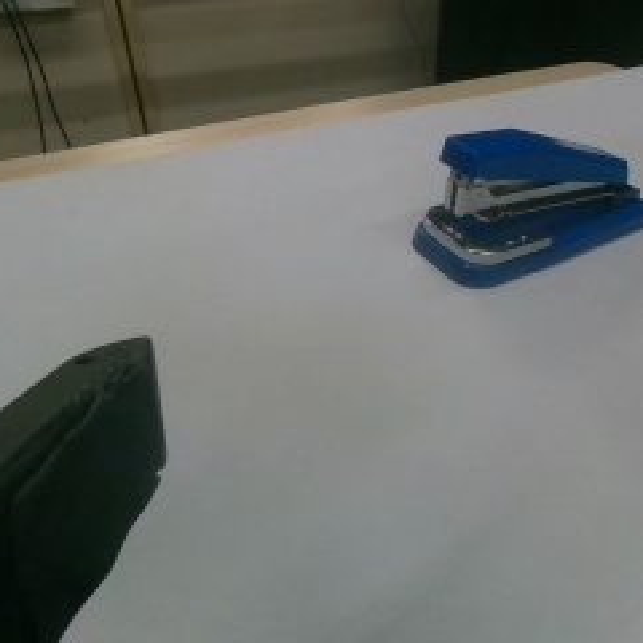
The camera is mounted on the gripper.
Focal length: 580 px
**Question:** How wide do my fingers need to spread to hold the blue stapler?
**Answer:** 69mm

**Question:** Okay, and how long is the blue stapler?
**Answer:** 110mm

**Question:** How far off is the blue stapler from whoever took this picture?
**Answer:** 291mm

